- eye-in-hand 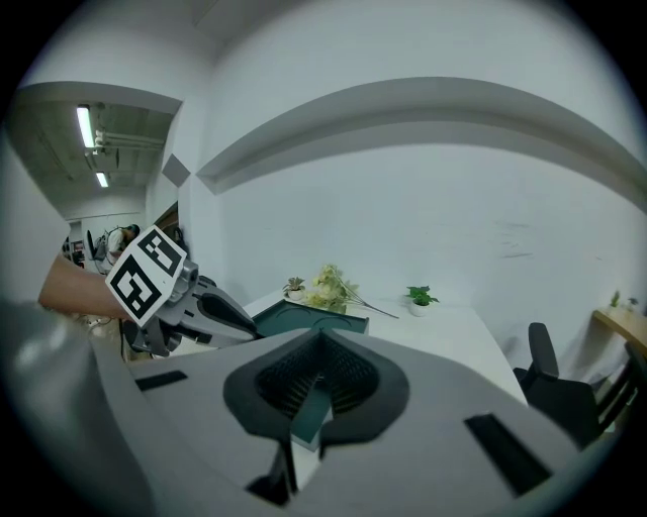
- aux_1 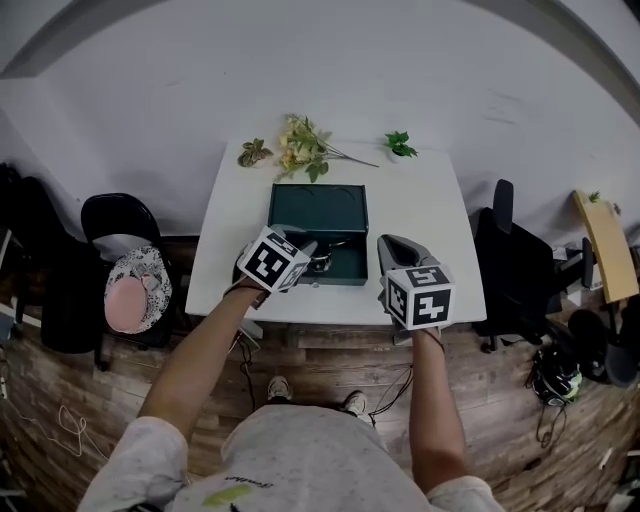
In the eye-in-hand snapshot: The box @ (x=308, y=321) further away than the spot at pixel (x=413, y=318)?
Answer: No.
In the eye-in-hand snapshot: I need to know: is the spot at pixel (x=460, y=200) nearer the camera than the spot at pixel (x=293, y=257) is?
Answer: Yes.
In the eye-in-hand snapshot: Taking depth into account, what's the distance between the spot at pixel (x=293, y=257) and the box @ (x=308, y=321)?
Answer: 41.8 centimeters.
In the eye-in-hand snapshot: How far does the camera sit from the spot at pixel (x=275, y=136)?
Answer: 57.8 centimeters.
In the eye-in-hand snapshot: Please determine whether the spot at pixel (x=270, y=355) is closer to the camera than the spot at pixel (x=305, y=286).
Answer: Yes.
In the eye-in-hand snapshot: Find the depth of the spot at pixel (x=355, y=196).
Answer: 53.1 centimeters.
